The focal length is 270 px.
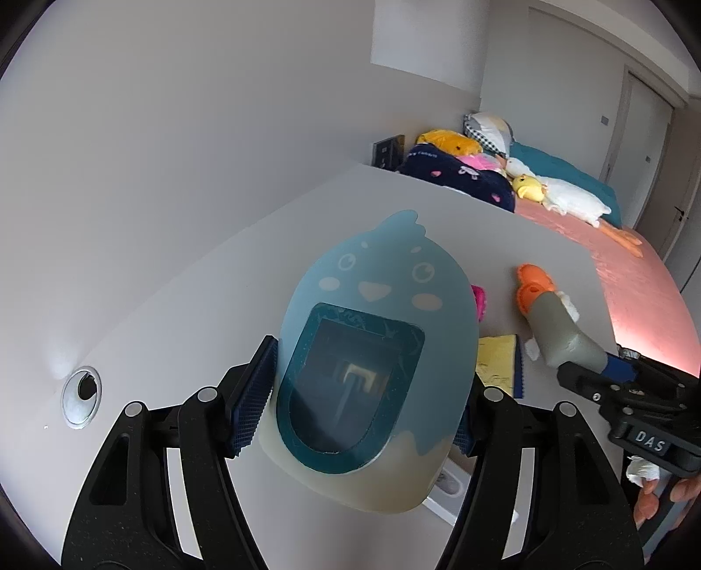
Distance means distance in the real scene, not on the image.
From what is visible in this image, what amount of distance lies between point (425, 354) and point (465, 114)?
196.4 cm

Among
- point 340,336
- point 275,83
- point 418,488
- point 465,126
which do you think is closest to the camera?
point 418,488

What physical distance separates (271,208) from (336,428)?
32.4 centimetres

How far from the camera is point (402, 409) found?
0.070 m

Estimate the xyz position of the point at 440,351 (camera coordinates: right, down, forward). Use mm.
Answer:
(25, 21, 73)

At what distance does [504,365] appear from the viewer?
6.03 inches

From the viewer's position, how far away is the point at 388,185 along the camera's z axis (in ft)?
1.456

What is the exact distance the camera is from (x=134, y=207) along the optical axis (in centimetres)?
17.3

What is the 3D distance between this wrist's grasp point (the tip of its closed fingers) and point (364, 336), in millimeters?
49

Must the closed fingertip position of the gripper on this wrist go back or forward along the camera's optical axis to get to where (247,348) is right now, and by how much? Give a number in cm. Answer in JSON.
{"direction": "forward", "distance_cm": 6.6}

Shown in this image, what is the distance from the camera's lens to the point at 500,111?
206.0cm

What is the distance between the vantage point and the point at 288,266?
27.1cm

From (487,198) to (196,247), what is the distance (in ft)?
1.791

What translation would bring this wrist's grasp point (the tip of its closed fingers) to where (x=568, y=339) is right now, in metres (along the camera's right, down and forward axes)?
(0.143, 0.005, 0.003)

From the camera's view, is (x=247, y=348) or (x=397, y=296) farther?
(x=247, y=348)

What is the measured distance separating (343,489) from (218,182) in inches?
11.39

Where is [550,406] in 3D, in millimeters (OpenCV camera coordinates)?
(167, 107, 164)

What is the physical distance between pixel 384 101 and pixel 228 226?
43.0cm

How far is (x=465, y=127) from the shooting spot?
149.9cm

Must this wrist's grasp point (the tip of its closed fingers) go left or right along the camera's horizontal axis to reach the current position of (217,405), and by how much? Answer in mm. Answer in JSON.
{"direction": "left", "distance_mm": 41}

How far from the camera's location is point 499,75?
181.5cm

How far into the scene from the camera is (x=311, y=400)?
0.283ft

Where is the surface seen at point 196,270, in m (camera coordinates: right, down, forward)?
(-0.169, -0.011, 0.257)

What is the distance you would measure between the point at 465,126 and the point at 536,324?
70.95 inches

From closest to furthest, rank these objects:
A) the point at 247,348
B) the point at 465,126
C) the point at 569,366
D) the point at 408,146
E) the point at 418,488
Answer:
the point at 418,488 → the point at 569,366 → the point at 247,348 → the point at 408,146 → the point at 465,126

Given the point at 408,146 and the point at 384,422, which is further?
the point at 408,146

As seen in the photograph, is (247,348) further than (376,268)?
Yes
